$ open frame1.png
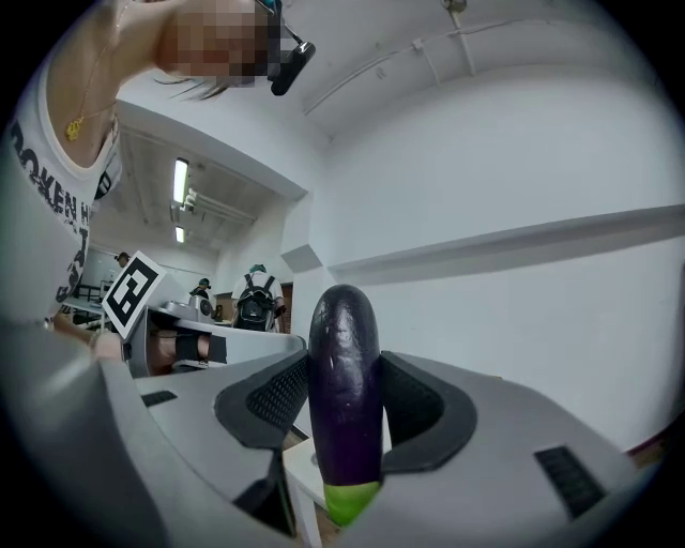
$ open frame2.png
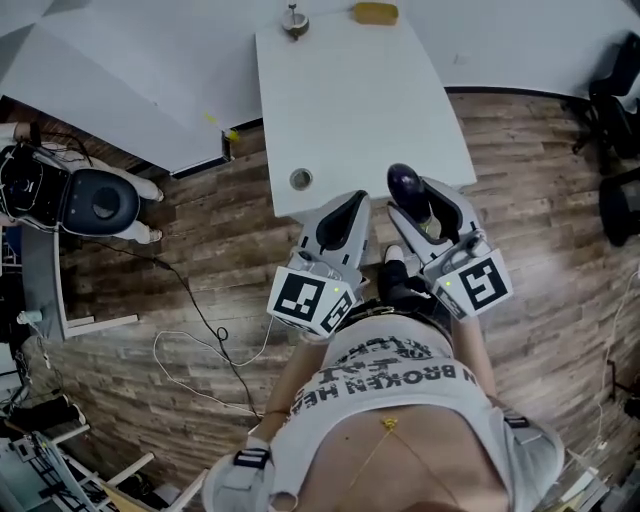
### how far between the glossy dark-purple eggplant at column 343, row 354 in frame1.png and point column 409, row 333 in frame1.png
40.3 inches

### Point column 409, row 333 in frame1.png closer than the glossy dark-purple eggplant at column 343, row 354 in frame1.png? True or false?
false

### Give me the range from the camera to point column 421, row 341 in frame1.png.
35.6 inches

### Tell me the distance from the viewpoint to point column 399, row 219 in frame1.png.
39.5 inches

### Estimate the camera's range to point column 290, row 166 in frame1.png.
52.2 inches

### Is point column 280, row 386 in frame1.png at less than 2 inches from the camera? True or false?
false

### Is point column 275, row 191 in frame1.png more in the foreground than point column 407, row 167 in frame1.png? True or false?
false

